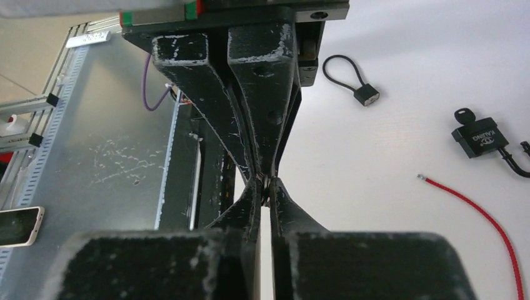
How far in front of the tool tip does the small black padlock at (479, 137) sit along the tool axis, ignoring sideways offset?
~7.3 in
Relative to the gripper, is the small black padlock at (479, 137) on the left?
no
